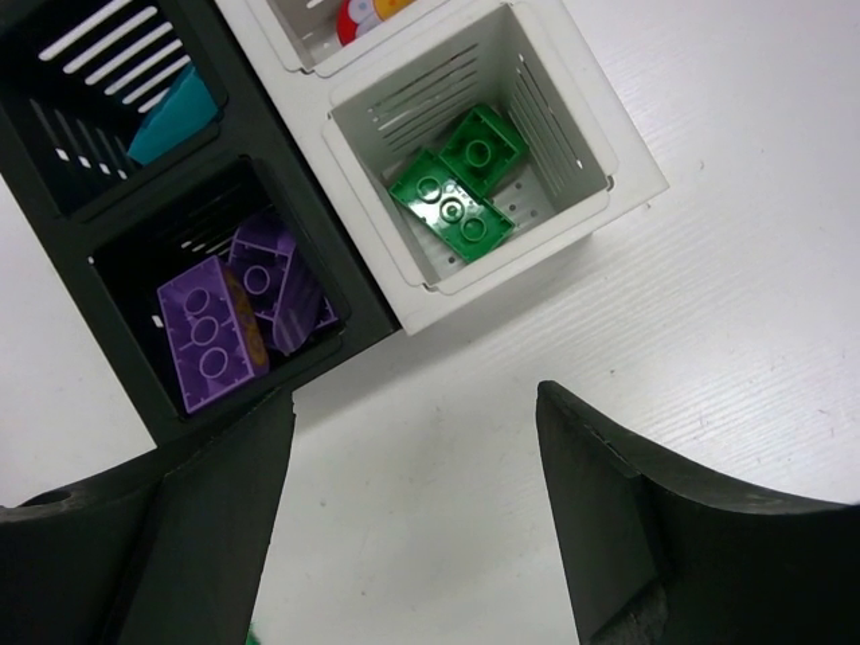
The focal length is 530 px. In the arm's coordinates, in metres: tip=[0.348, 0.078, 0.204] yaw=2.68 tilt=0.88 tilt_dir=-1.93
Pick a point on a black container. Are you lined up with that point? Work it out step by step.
Black container: pixel (121, 227)
Spot straight below the gripper: (459, 357)
Offset right in the image ≈ -0.119 m
Offset up in the image ≈ 0.058 m
Image right, in the arm's axes = (cos(yaw), sin(yaw)) = (cos(2.68), sin(2.68)) = (-0.895, 0.445)
Image up, in the arm's axes = (-sin(yaw), cos(yaw)) = (-0.445, -0.895)
Move = offset right × image right + offset up × image up = -0.119 × (-0.895, 0.445) + 0.058 × (-0.445, -0.895) = (0.081, -0.105) m
New position = tip + move = (0.348, 0.078) + (0.081, -0.105) = (0.429, -0.027) m
Length of the move = √(0.081² + (-0.105)²) = 0.133 m
Lined up (within 0.02 m)? 0.133 ≥ 0.02, so no
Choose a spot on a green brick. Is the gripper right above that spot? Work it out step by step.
Green brick: pixel (427, 188)
Spot straight below the gripper: (459, 357)
Offset right in the image ≈ -0.013 m
Offset up in the image ≈ 0.093 m
Image right, in the arm's axes = (cos(yaw), sin(yaw)) = (cos(2.68), sin(2.68)) = (-0.895, 0.445)
Image up, in the arm's axes = (-sin(yaw), cos(yaw)) = (-0.445, -0.895)
Move = offset right × image right + offset up × image up = -0.013 × (-0.895, 0.445) + 0.093 × (-0.445, -0.895) = (-0.030, -0.089) m
New position = tip + move = (0.348, 0.078) + (-0.030, -0.089) = (0.318, -0.011) m
Length of the move = √((-0.030)² + (-0.089)²) = 0.094 m
Lined up (within 0.02 m)? 0.094 ≥ 0.02, so no
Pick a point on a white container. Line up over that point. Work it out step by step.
White container: pixel (518, 57)
Spot straight below the gripper: (459, 357)
Offset right in the image ≈ 0.032 m
Offset up in the image ≈ 0.123 m
Image right, in the arm's axes = (cos(yaw), sin(yaw)) = (cos(2.68), sin(2.68)) = (-0.895, 0.445)
Image up, in the arm's axes = (-sin(yaw), cos(yaw)) = (-0.445, -0.895)
Move = offset right × image right + offset up × image up = 0.032 × (-0.895, 0.445) + 0.123 × (-0.445, -0.895) = (-0.083, -0.096) m
New position = tip + move = (0.348, 0.078) + (-0.083, -0.096) = (0.265, -0.018) m
Length of the move = √((-0.083)² + (-0.096)²) = 0.127 m
Lined up to begin with (within 0.02 m)? 0.127 ≥ 0.02, so no
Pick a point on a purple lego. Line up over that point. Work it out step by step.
Purple lego: pixel (217, 341)
Spot straight below the gripper: (459, 357)
Offset right in the image ≈ -0.092 m
Offset up in the image ≈ 0.014 m
Image right, in the arm's axes = (cos(yaw), sin(yaw)) = (cos(2.68), sin(2.68)) = (-0.895, 0.445)
Image up, in the arm's axes = (-sin(yaw), cos(yaw)) = (-0.445, -0.895)
Move = offset right × image right + offset up × image up = -0.092 × (-0.895, 0.445) + 0.014 × (-0.445, -0.895) = (0.076, -0.053) m
New position = tip + move = (0.348, 0.078) + (0.076, -0.053) = (0.424, 0.025) m
Length of the move = √(0.076² + (-0.053)²) = 0.093 m
Lined up to begin with (within 0.02 m)? 0.093 ≥ 0.02, so no
